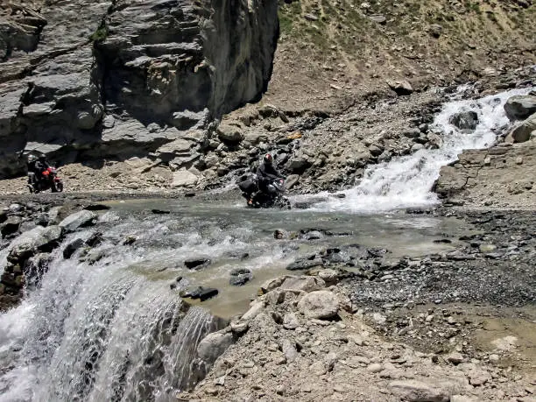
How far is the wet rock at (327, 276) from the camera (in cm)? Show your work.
Endpoints: (317, 275), (338, 275)
True size ≈ 36.5 cm
Size in the image = 338 − 317 = 21 px
Focal length ≈ 470 px
Distance from the camera = focal length × true size ÷ size in the image = 470 × 36.5 ÷ 21 = 816.9 cm
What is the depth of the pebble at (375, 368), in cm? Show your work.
Endpoints: (367, 368), (382, 367)
True size ≈ 18.3 cm
Size in the image = √((382 − 367)² + (368 − 367)²) = 15 px
Distance from the camera = focal length × true size ÷ size in the image = 470 × 18.3 ÷ 15 = 573.4 cm
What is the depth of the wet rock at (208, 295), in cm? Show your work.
Endpoints: (199, 297), (218, 289)
True size ≈ 36.0 cm
Size in the image = √((218 − 199)² + (297 − 289)²) = 21 px
Distance from the camera = focal length × true size ÷ size in the image = 470 × 36.0 ÷ 21 = 805.7 cm
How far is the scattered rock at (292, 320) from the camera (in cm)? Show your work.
Endpoints: (291, 312), (291, 329)
True size ≈ 23.2 cm
Size in the image = 329 − 312 = 17 px
Distance from the camera = focal length × true size ÷ size in the image = 470 × 23.2 ÷ 17 = 641.4 cm
